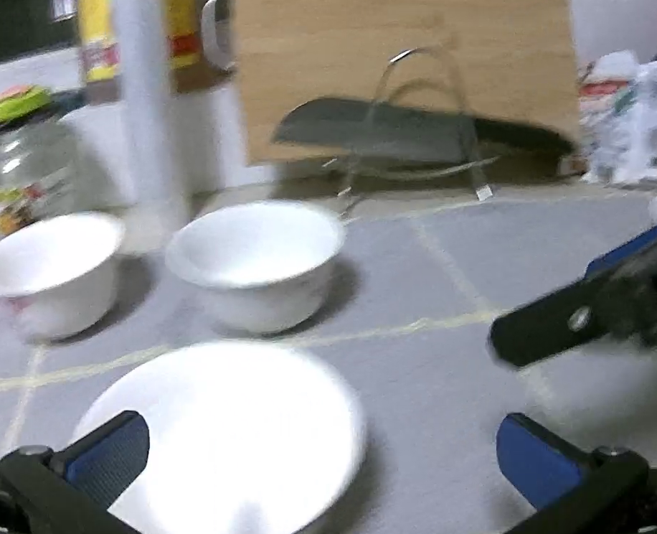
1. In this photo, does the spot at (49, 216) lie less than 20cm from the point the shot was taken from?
No.
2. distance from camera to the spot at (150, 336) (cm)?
34.4
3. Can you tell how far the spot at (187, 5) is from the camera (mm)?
469
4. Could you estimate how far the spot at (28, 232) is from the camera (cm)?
36.6
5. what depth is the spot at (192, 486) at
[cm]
22.5
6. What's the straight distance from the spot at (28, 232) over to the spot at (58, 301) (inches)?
3.9
